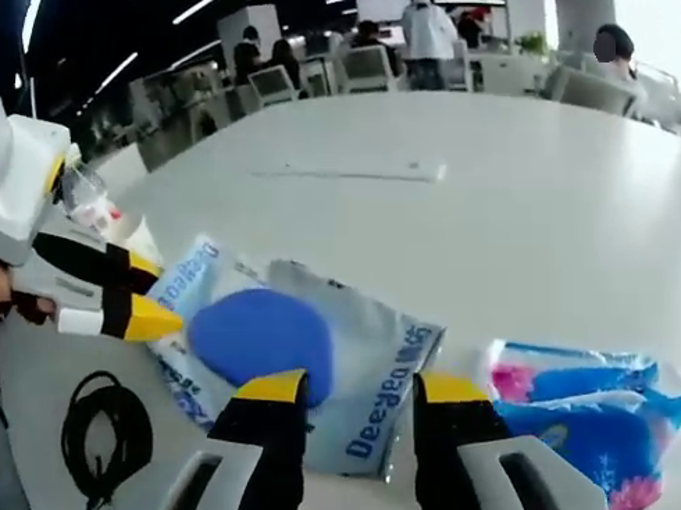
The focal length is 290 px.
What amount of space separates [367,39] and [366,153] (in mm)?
2448

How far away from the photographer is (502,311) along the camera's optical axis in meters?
0.18

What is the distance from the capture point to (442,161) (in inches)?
14.46

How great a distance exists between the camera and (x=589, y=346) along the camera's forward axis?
0.14m

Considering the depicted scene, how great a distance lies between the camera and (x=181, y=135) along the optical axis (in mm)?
4143

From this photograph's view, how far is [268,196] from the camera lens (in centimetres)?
37.9

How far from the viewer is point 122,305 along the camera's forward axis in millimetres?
146

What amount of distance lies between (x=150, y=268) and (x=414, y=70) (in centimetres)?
268.5

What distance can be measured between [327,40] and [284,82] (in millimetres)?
1125

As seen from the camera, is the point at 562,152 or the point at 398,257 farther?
the point at 562,152

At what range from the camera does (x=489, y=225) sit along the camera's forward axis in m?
0.25

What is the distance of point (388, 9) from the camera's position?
7.475 ft

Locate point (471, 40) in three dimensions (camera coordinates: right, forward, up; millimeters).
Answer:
(2066, 3446, 3429)

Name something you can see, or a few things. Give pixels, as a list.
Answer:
- coiled black cable (104, 438)

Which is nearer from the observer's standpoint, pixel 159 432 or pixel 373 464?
pixel 373 464

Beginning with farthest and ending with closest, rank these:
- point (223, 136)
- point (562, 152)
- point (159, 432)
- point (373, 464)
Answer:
1. point (223, 136)
2. point (562, 152)
3. point (159, 432)
4. point (373, 464)

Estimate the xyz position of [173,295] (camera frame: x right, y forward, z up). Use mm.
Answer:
(-135, 208, -33)

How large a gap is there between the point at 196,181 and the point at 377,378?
510mm
